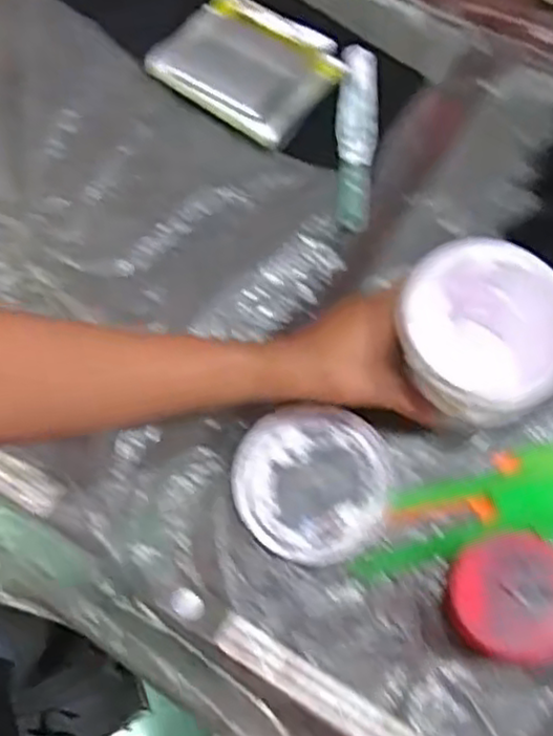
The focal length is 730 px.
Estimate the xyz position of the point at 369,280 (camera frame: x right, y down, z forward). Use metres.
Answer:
(0.089, -0.083, 0.693)

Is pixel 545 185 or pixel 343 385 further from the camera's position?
pixel 545 185

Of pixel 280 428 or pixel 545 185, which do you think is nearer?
pixel 280 428

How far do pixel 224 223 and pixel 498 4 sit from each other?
15.00 inches

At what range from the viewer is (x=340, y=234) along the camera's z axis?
70.3cm

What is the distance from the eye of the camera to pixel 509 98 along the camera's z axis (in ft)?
2.48

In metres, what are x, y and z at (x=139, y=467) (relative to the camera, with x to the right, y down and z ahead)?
(-0.117, 0.085, 0.627)

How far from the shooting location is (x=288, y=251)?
69.9 cm

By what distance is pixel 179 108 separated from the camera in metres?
0.75

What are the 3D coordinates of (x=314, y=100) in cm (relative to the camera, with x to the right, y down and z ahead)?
(3.8, -26.6, 73.3)

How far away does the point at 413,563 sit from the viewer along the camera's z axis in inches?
23.32

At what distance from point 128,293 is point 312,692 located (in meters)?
0.39

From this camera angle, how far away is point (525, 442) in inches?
25.00

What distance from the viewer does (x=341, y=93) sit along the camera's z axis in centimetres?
74.2

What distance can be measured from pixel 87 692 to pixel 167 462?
3.072 feet

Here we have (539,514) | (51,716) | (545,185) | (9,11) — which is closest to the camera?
(539,514)

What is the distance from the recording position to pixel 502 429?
643 mm

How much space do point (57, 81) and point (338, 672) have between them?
0.61m

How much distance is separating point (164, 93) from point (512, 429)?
18.60 inches

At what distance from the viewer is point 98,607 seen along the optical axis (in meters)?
0.64

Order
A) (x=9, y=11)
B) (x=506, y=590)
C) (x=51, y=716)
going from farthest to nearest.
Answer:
(x=51, y=716) > (x=9, y=11) > (x=506, y=590)

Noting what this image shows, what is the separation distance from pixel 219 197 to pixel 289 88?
12.8 cm

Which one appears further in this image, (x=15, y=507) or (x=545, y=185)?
(x=545, y=185)
